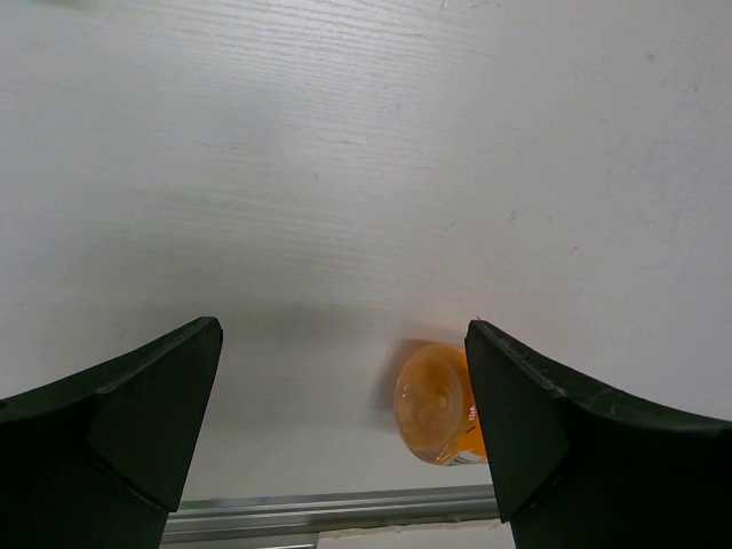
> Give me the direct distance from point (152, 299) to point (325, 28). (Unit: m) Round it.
Close to 0.16 m.
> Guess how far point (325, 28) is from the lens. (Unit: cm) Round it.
About 22 cm from the camera.
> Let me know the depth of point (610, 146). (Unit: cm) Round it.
I'd say 27 cm.
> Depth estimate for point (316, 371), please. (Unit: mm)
The camera is 273 mm from point (316, 371).
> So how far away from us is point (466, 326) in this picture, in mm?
Depth: 287 mm.
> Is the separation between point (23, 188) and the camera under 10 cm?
No.
